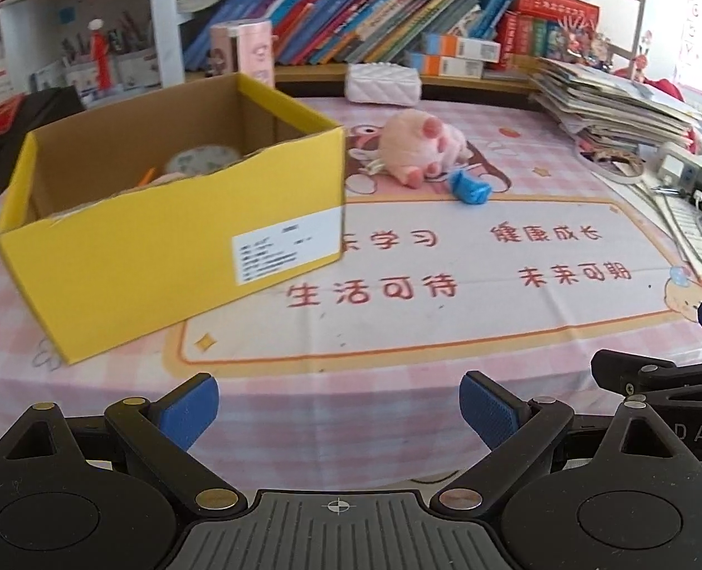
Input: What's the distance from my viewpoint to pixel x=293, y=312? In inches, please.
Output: ~11.8 in
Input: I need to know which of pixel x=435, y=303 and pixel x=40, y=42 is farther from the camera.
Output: pixel x=40, y=42
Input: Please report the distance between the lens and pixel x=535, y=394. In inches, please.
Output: ~10.5 in
